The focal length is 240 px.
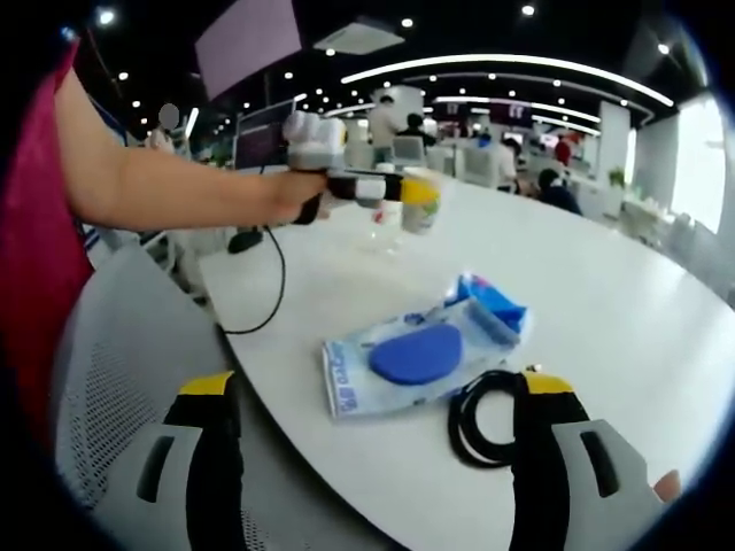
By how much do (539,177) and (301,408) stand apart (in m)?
3.00

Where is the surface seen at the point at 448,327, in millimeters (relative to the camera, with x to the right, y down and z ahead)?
(94, 70, 285)

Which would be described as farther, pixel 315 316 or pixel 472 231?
pixel 472 231

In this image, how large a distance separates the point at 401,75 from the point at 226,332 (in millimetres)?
6037

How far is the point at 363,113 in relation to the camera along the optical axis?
4725 mm

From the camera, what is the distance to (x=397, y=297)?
0.37m

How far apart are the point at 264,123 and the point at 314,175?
2.116 ft

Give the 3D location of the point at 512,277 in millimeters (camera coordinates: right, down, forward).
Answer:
(262, 12, 402)

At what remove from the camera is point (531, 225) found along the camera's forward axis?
0.63 m

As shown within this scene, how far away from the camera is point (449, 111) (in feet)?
9.49

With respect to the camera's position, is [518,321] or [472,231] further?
[472,231]

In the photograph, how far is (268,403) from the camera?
0.705ft

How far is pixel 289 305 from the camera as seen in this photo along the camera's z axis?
1.183ft

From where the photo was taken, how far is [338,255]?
0.50m

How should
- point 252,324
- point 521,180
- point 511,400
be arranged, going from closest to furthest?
1. point 511,400
2. point 252,324
3. point 521,180

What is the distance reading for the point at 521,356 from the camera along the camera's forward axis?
25.1 centimetres

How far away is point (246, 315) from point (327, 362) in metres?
0.18

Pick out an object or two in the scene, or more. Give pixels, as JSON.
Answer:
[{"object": "desk", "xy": [597, 333]}]
